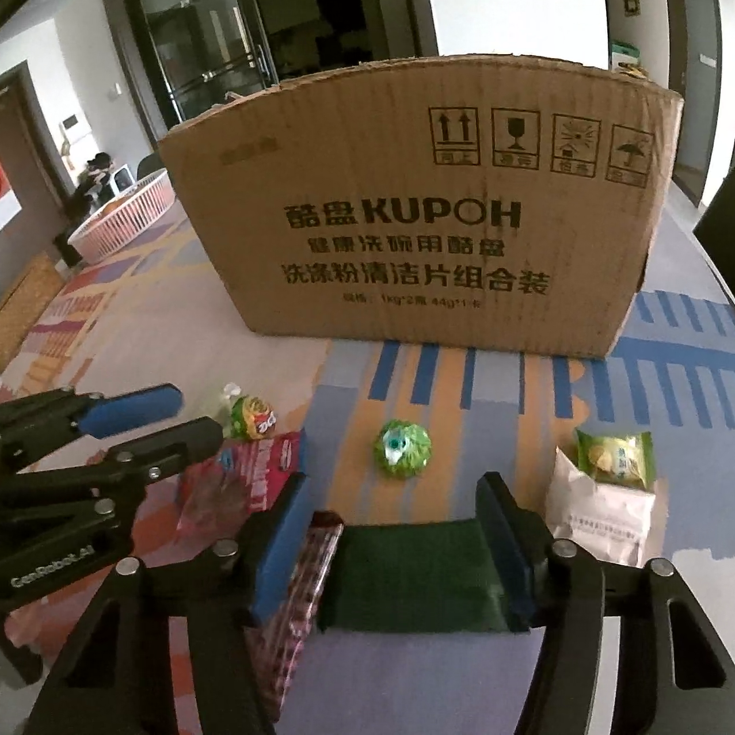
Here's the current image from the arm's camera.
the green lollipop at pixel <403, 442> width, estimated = 2.4 cm
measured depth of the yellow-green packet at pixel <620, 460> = 13.2 cm
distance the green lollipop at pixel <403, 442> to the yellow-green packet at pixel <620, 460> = 9.8 cm
